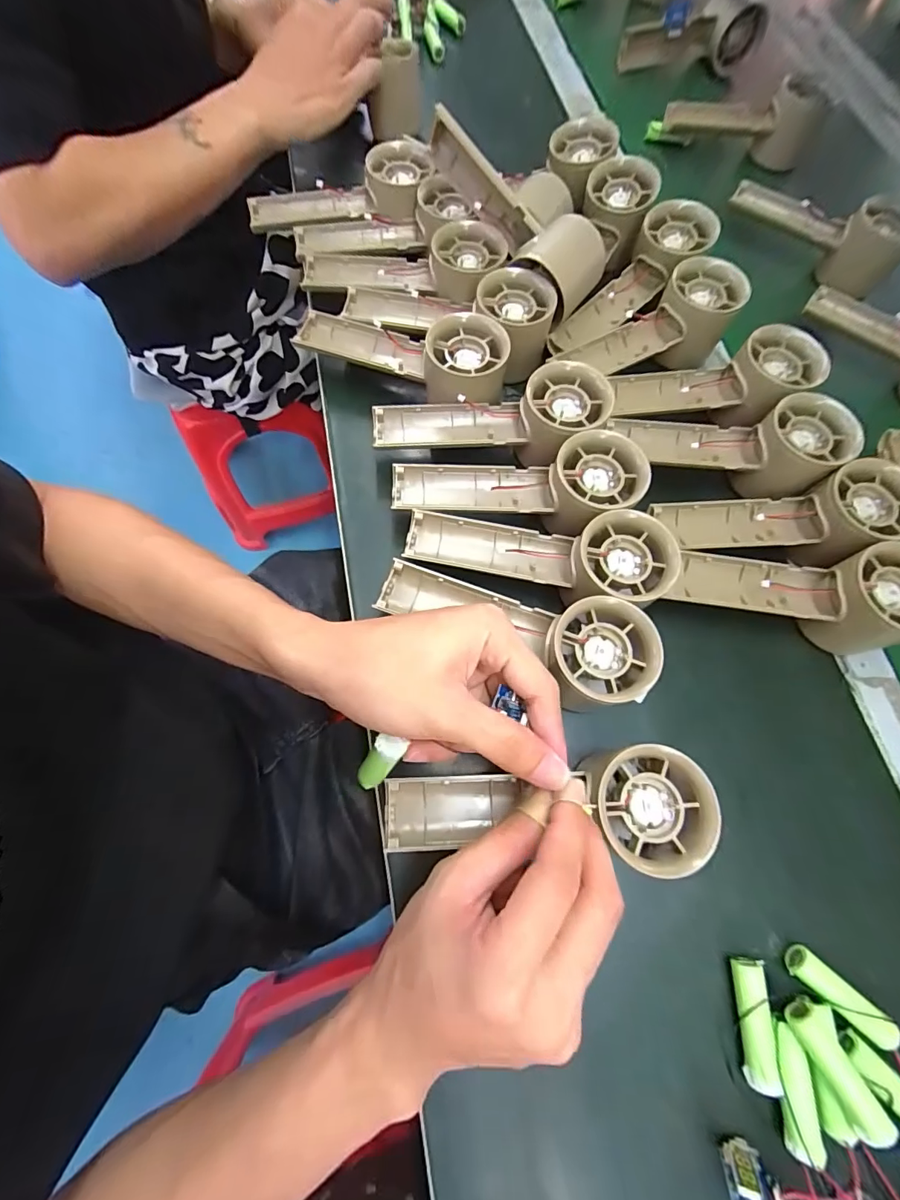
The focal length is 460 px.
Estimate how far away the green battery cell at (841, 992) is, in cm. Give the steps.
Endpoints: (785, 950), (899, 1048)
Real span ~ 7.6 cm
Apparent span = sqrt((899 - 785)**2 + (1048 - 950)**2) = 150 px
Depth = focal length * real span / apparent span = 460 * 7.6 / 150 = 23.3 cm
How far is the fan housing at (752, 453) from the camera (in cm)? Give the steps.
Endpoints: (650, 463), (863, 431)
Real span ~ 14.6 cm
Apparent span = sqrt((863 - 650)**2 + (463 - 431)**2) = 215 px
Depth = focal length * real span / apparent span = 460 * 14.6 / 215 = 31.2 cm
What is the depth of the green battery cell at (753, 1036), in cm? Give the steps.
Endpoints: (746, 958), (764, 1096)
Real span ~ 6.8 cm
Apparent span = sqrt((764 - 746)**2 + (1096 - 958)**2) = 139 px
Depth = focal length * real span / apparent span = 460 * 6.8 / 139 = 22.5 cm
